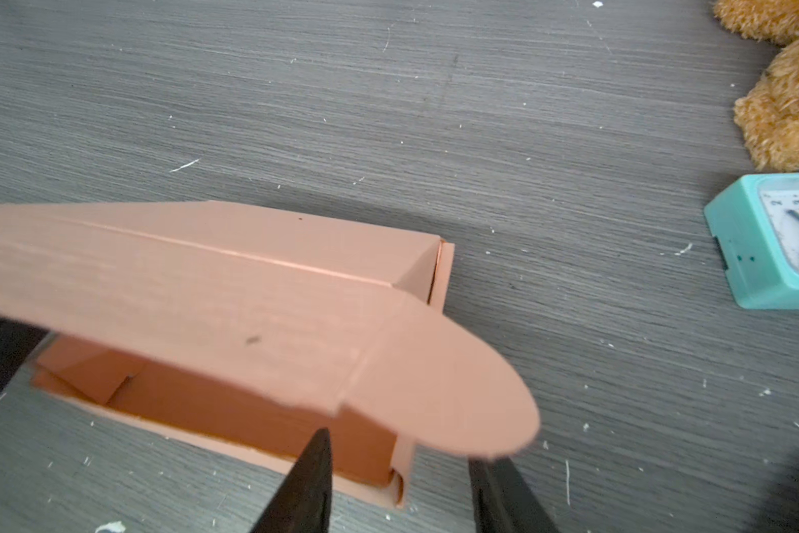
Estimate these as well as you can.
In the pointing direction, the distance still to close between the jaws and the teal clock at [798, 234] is 85 mm.
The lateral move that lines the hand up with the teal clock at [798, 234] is 191 mm to the right.
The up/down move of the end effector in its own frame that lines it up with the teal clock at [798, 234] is 20 mm up.
